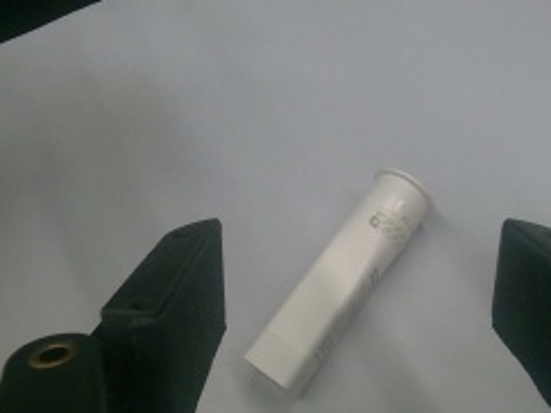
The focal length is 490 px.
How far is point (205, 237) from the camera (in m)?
0.091
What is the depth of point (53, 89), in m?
0.279
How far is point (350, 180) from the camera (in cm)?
21.8
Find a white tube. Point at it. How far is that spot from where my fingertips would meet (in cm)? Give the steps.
Where the fingertips would meet: pixel (347, 250), depth ≈ 11.2 cm
White tube: pixel (286, 352), depth ≈ 16.2 cm
Ahead = object depth − fingertip depth = 16.2 − 11.2 = 5.0 cm
Right of the fingertips ≈ -1.6 cm
Down from the fingertips ≈ 3.6 cm
Distance = √(ahead² + right² + down²) = √(5.0² + (-1.6)² + 3.6²) = 6.4 cm
